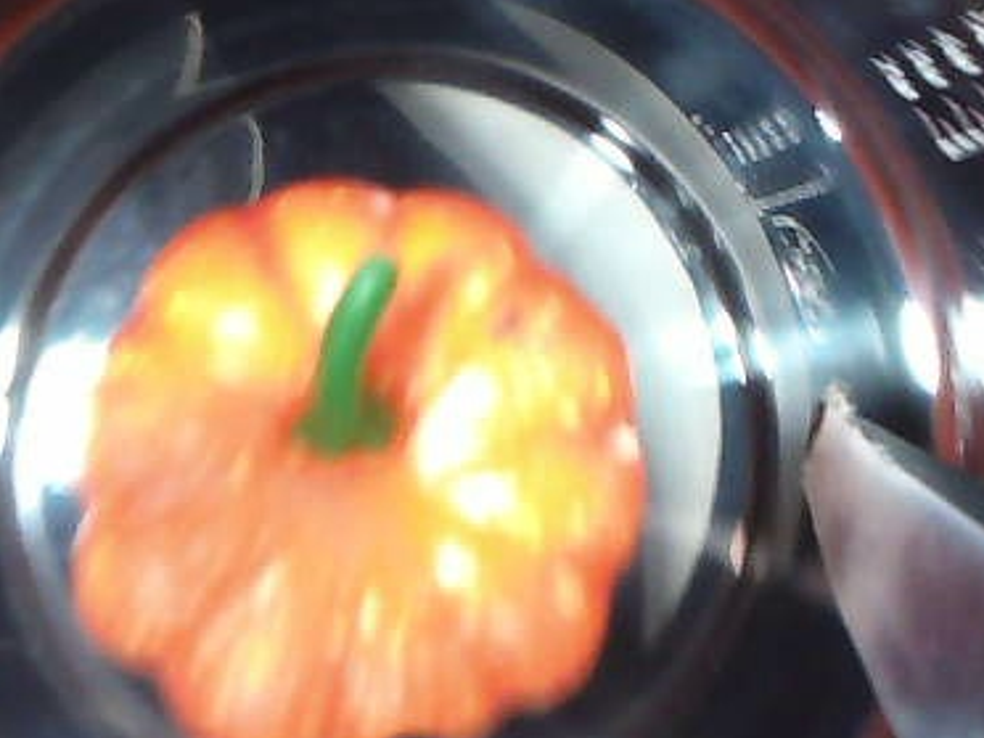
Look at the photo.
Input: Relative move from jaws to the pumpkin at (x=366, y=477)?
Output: 4 millimetres left, 13 millimetres down, 10 millimetres forward
